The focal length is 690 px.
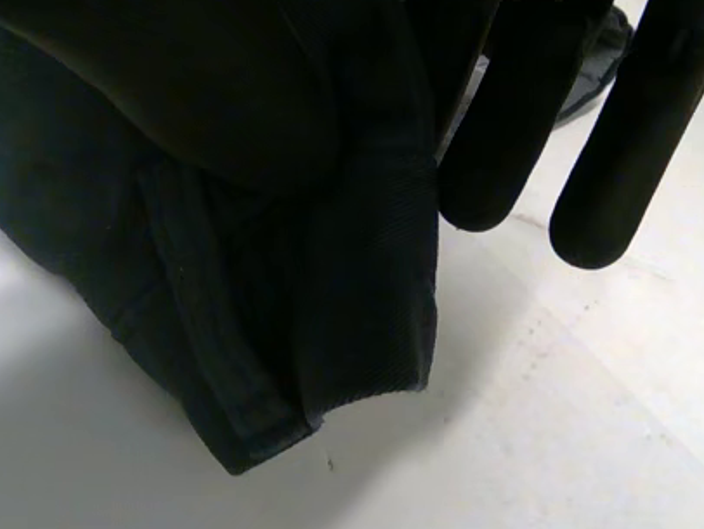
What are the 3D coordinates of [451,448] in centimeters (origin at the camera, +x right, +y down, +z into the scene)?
(2.5, 4.6, 17.0)

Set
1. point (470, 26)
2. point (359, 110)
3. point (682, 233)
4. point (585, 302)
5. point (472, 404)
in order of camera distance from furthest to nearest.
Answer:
point (682, 233)
point (585, 302)
point (472, 404)
point (470, 26)
point (359, 110)

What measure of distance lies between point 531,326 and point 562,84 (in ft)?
0.335

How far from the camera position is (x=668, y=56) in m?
0.112

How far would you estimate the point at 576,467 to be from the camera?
0.604 ft

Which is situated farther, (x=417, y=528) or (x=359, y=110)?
(x=417, y=528)

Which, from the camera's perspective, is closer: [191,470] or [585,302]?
[191,470]

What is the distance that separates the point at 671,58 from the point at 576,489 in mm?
116

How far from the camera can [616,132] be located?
118 mm

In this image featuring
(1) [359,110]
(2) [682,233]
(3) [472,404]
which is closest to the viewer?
(1) [359,110]

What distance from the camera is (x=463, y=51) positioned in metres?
0.133

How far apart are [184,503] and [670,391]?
0.539 ft

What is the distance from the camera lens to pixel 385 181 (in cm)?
9.3

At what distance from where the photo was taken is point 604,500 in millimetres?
182

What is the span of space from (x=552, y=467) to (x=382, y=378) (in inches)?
4.09

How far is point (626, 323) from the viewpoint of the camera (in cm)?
23.7

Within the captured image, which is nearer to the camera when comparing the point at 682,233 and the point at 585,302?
the point at 585,302

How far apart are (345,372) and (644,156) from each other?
65 mm

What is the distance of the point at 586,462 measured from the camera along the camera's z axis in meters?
0.187

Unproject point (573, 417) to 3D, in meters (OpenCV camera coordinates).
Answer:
(0.064, 0.044, 0.196)

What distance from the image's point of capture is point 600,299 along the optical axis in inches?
9.41

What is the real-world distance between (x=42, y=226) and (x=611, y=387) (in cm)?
16.7

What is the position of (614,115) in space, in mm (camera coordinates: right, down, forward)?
(47, -26, 119)
